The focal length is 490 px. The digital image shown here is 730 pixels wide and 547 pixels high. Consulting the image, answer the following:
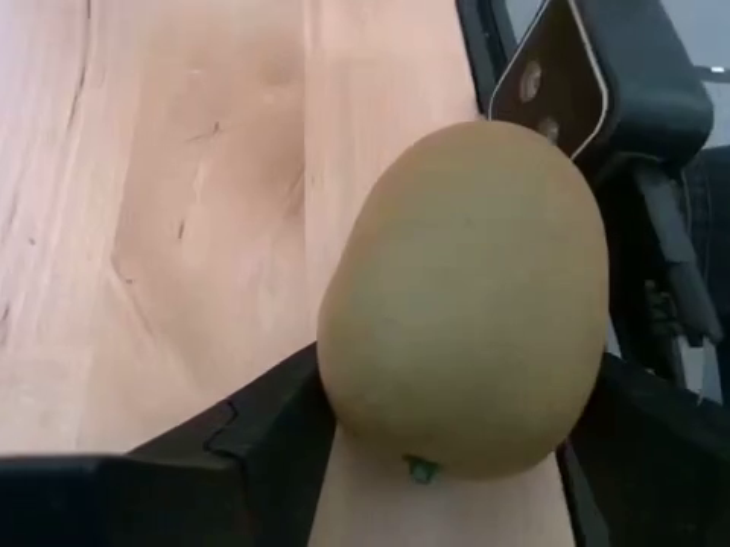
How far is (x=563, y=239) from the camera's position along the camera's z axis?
0.08m

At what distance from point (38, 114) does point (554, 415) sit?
0.493ft

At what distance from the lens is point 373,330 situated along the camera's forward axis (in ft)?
0.25

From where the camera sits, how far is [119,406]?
0.11 metres

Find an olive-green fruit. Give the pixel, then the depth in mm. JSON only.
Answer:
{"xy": [464, 298], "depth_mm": 73}

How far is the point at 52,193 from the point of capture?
0.428 feet

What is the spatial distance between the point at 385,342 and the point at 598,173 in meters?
0.06

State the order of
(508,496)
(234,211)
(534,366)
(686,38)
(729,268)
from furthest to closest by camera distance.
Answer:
1. (686,38)
2. (729,268)
3. (234,211)
4. (508,496)
5. (534,366)

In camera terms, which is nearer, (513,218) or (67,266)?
(513,218)

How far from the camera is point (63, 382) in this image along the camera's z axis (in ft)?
0.36

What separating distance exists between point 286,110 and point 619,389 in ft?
0.40

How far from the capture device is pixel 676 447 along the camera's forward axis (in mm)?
62

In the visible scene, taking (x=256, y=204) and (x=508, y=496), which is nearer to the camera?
(x=508, y=496)

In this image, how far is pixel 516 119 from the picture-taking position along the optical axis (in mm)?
127

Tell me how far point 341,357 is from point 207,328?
0.165 feet

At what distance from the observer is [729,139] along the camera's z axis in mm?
1326

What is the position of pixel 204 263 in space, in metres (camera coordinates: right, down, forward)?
(-0.040, -0.002, 0.126)

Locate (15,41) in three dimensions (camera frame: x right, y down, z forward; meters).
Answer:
(-0.101, -0.067, 0.152)
